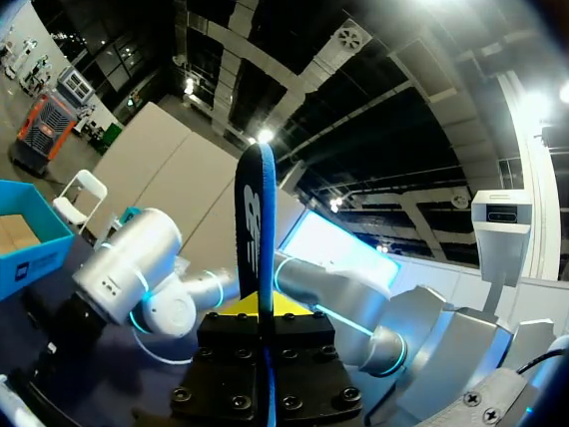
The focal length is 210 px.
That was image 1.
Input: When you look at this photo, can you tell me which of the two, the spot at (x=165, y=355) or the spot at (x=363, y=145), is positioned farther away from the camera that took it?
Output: spot at (x=363, y=145)
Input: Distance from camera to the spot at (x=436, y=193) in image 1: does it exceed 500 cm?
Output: Yes
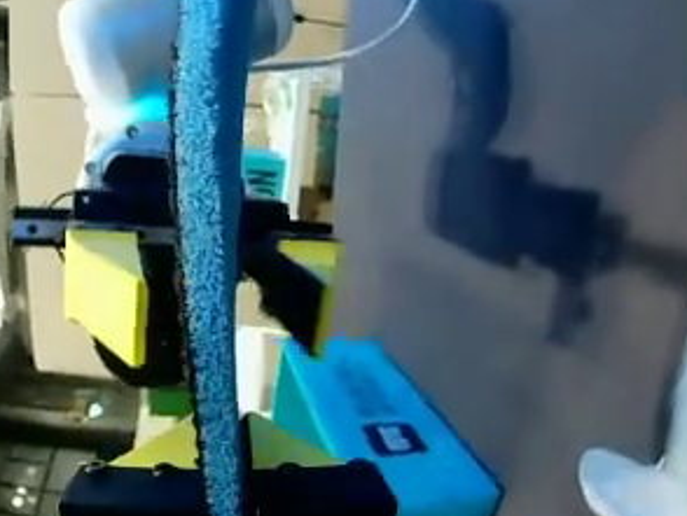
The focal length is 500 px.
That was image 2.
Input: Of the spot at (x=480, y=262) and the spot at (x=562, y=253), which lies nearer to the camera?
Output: spot at (x=562, y=253)
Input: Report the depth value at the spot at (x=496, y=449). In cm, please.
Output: 42
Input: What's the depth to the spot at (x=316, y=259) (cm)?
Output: 20
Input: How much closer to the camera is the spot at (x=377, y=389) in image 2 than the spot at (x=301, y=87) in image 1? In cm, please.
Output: 521
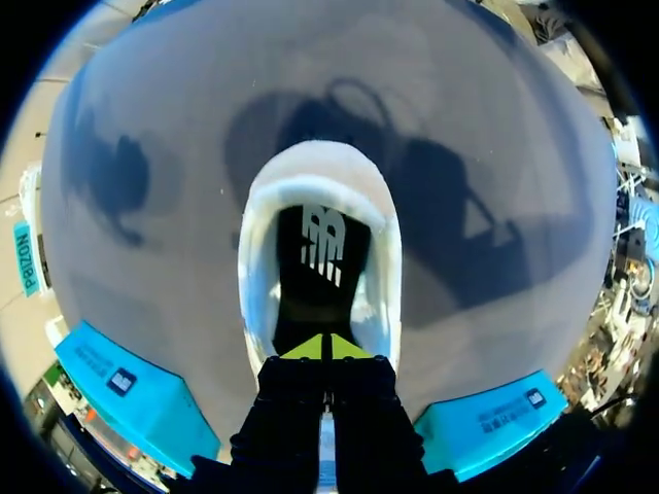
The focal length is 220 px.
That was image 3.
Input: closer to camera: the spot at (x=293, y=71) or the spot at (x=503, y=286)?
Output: spot at (x=293, y=71)
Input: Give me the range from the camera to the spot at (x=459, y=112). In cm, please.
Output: 15
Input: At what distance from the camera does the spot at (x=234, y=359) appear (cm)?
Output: 23
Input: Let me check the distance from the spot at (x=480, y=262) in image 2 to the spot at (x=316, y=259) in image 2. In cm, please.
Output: 32
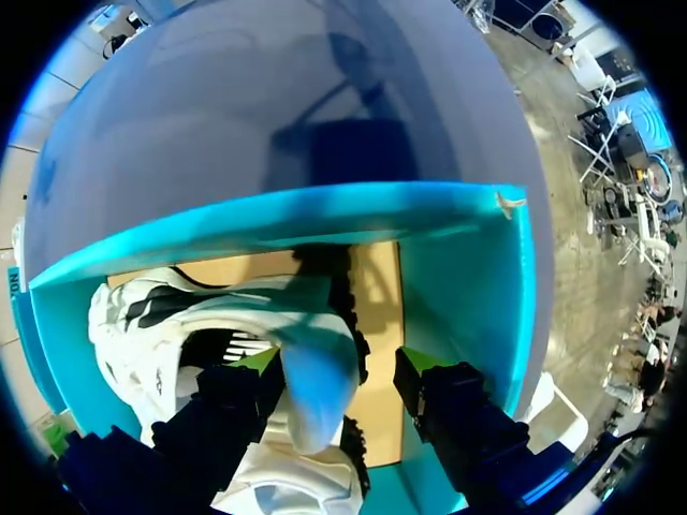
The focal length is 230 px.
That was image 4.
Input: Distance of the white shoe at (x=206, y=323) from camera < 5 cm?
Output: No
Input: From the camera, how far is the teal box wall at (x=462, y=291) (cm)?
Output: 9
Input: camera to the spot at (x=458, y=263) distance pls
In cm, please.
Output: 9
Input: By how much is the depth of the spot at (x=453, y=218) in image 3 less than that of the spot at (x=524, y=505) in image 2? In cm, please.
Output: 19
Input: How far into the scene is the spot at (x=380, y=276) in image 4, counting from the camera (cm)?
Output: 19
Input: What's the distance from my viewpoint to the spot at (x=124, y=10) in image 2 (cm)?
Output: 29
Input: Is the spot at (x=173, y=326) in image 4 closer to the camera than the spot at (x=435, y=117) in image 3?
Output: Yes
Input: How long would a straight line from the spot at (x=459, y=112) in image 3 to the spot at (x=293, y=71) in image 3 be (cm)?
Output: 16
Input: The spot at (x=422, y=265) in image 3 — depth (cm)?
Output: 19
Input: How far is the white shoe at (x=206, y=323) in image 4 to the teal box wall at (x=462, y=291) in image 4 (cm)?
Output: 12
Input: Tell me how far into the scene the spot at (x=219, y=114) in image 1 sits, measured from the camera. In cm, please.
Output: 858
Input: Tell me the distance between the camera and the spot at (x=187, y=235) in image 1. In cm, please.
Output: 195
